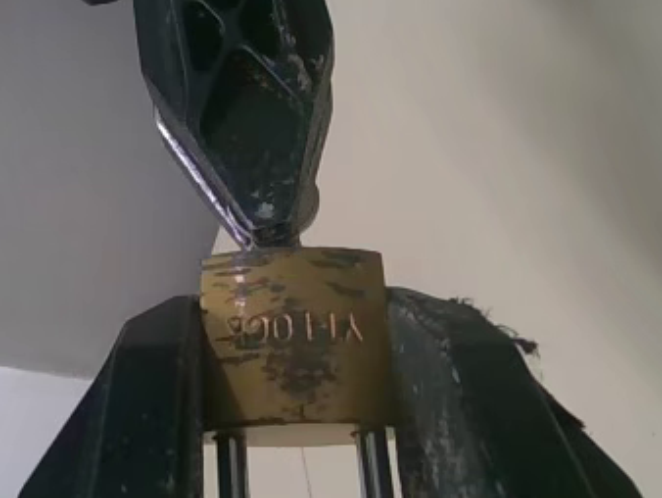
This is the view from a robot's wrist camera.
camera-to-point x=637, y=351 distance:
20.3 centimetres
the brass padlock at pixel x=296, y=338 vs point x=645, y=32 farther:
Point x=645, y=32
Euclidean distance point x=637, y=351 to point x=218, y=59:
14.0 centimetres
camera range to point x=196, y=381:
8.3 centimetres
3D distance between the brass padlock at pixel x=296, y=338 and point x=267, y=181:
2.4 centimetres
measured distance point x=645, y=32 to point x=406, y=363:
16.4 centimetres
